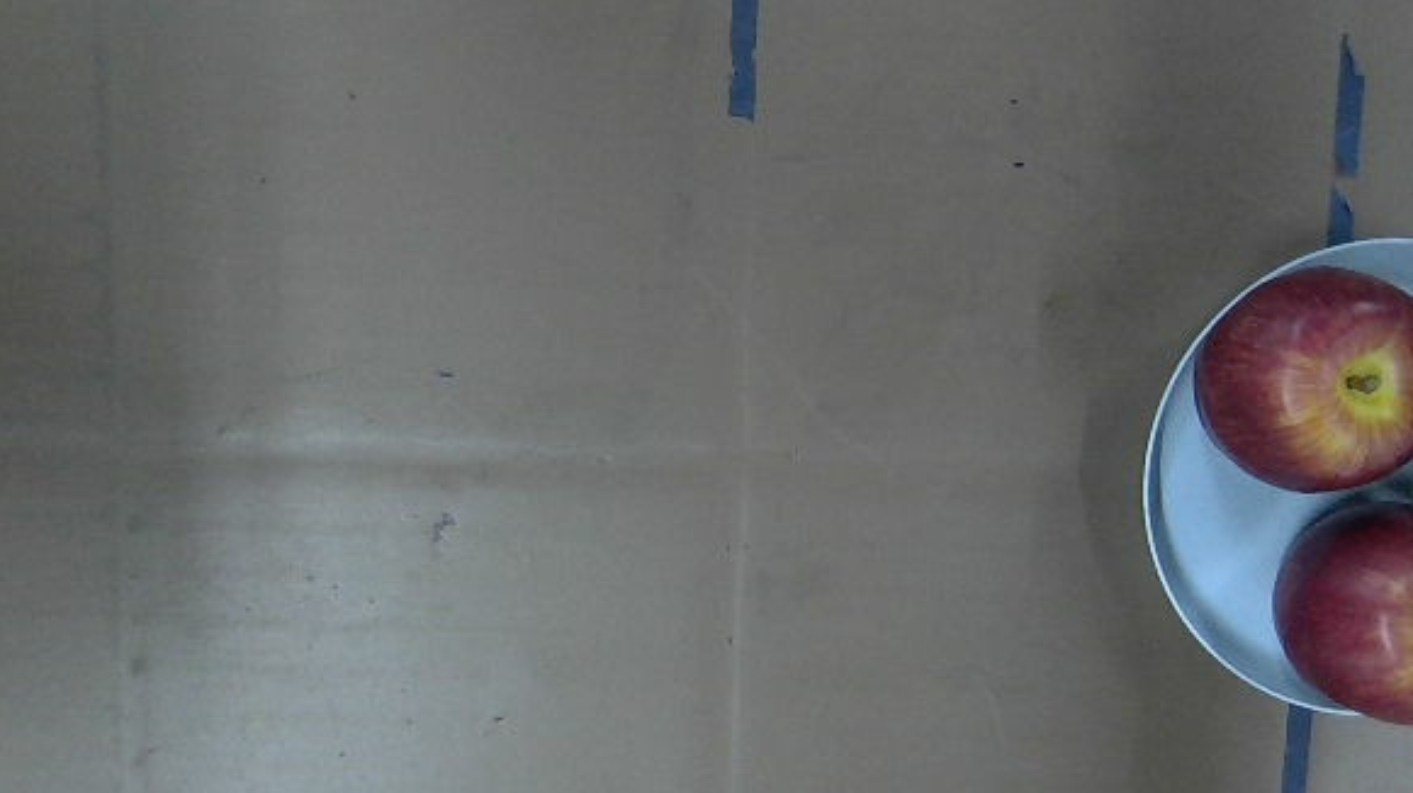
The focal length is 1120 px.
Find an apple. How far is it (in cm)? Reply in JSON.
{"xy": [1321, 375], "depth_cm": 37.8}
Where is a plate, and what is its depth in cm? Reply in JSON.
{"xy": [1219, 529], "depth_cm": 44.7}
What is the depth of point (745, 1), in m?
0.43
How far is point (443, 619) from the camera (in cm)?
45.8
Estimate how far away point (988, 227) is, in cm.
44.2
